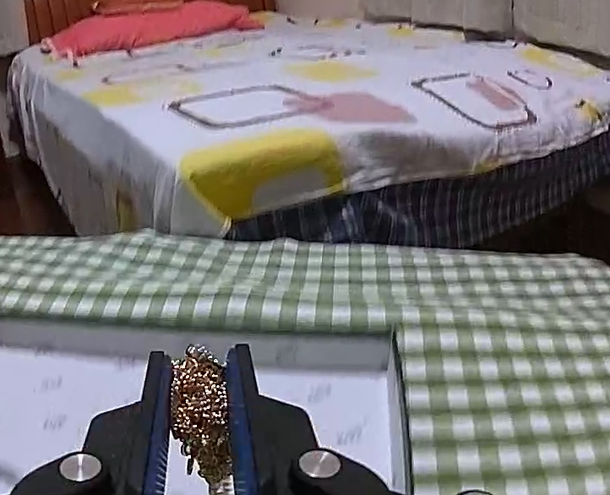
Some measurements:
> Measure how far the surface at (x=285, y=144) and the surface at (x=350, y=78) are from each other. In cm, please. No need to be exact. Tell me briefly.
Going straight from the surface at (x=285, y=144) to the surface at (x=350, y=78) covers 47 centimeters.
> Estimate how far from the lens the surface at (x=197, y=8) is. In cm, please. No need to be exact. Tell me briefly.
The surface at (x=197, y=8) appears at a camera distance of 215 centimeters.
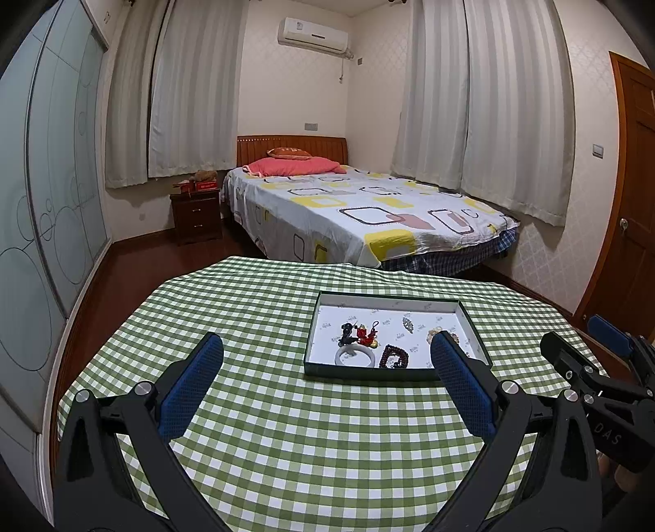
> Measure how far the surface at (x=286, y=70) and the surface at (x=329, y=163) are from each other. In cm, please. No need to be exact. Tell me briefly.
Going straight from the surface at (x=286, y=70) to the surface at (x=329, y=163) covers 127 centimeters.
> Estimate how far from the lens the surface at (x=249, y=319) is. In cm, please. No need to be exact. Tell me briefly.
The surface at (x=249, y=319) appears at a camera distance of 50 centimeters.
